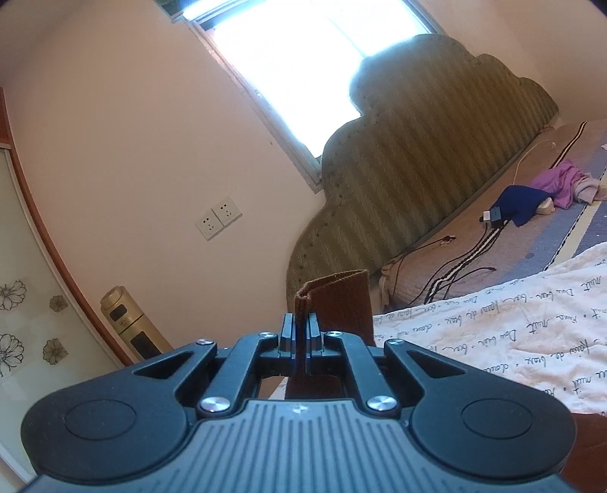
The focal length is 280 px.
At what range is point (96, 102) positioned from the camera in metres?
0.92

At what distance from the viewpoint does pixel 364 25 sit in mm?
1027

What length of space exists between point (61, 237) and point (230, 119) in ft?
3.11

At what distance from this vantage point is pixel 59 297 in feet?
2.88

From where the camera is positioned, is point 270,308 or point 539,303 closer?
point 539,303

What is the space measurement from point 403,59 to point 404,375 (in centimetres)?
136.8

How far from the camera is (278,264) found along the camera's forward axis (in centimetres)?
108.1

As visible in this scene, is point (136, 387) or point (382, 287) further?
point (382, 287)

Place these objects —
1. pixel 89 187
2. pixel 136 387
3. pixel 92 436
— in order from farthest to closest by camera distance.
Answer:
pixel 89 187
pixel 136 387
pixel 92 436

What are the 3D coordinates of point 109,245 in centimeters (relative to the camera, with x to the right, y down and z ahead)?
(-80.7, -3.7, 100.6)

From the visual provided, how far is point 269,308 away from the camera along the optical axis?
109.1 centimetres

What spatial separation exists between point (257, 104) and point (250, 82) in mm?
119

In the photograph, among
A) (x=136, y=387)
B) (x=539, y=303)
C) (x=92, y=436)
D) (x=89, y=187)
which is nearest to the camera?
(x=92, y=436)

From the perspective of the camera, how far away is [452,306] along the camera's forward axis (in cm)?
53.7

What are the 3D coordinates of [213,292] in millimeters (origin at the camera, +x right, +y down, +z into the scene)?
(-337, 148, 1065)

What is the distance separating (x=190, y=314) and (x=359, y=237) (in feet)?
2.41

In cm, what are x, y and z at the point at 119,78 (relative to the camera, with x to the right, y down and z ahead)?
(-83.4, -81.4, 91.9)

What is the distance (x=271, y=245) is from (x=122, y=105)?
92.9cm

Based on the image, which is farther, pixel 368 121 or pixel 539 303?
pixel 368 121

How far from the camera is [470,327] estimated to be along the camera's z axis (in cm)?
45.6

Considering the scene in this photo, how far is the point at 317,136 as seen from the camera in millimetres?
1060

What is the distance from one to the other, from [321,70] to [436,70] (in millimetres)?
553

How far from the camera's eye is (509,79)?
104.4 cm
